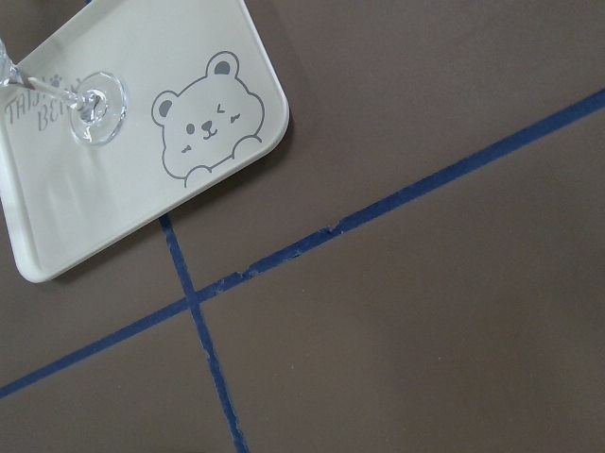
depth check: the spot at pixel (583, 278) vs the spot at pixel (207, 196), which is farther The spot at pixel (207, 196).
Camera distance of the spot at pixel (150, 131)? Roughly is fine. 39 centimetres.
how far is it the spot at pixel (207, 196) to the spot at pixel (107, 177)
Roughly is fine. 11 centimetres.
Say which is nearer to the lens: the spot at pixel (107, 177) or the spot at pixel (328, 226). The spot at pixel (328, 226).
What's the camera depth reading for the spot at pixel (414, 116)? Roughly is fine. 30 centimetres.
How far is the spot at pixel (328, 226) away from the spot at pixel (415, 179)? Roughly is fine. 7 centimetres.
